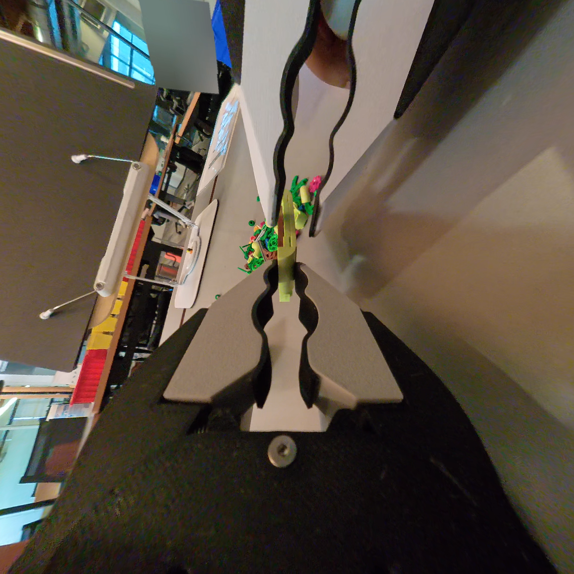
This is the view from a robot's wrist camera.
### Can you tell how far point (x=179, y=220) is from the camera?
Roughly 4371mm

### Can you tell how far point (x=482, y=4) is from the camera?
Roughly 134mm

### Can you tell how far the white tabletop seen at (x=236, y=174) is from the camera?
Roughly 430mm

### Can you tell how far point (x=327, y=94) is from the camera?
Roughly 244mm

### Can you tell how far point (x=0, y=466) is from the camera?
Roughly 3674mm

### Can you tell how far point (x=75, y=18) is from the camera?
Roughly 4484mm

### From the camera's point of view, which is nearer: point (x=3, y=177) or point (x=208, y=381)?
Point (x=208, y=381)

